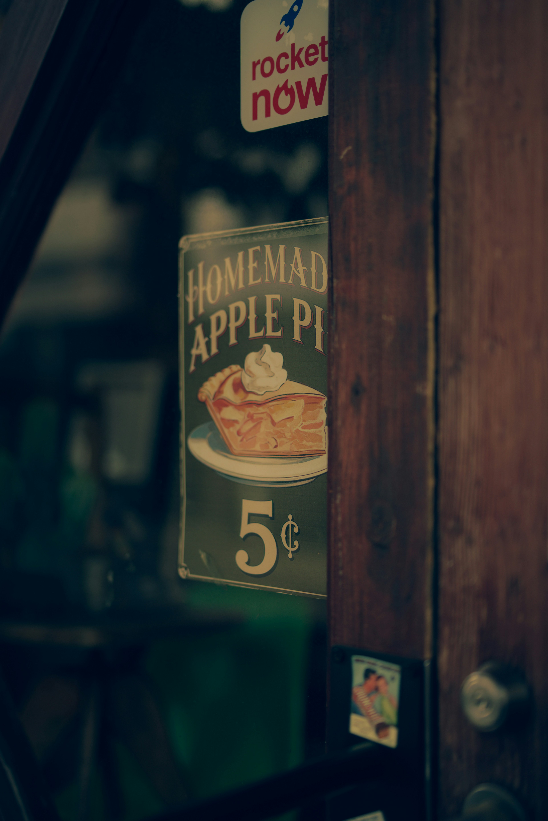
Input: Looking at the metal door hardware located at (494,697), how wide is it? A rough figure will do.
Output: 2 inches, roughly.
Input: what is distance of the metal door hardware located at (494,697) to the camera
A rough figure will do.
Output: I'd estimate 30 inches.
